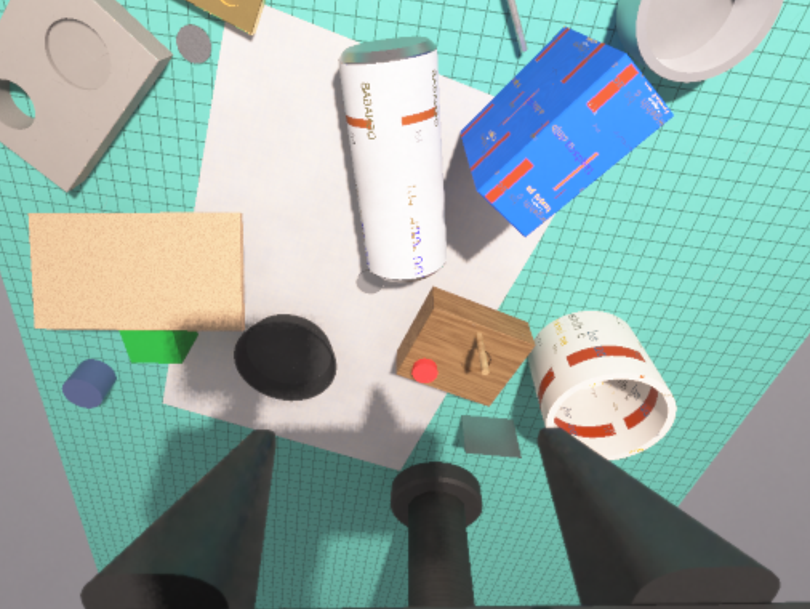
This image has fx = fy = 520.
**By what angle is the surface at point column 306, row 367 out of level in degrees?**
0

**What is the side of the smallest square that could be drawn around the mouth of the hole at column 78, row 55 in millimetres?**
37

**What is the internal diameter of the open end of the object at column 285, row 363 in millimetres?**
80

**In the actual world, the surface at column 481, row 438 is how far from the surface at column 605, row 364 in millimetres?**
137

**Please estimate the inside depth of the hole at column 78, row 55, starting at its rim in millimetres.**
4

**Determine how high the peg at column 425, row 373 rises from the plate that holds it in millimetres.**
6

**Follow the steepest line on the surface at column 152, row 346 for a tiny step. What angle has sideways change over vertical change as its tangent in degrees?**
90

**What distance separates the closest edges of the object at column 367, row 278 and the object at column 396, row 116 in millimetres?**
22

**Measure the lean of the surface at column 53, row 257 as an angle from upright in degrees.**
61

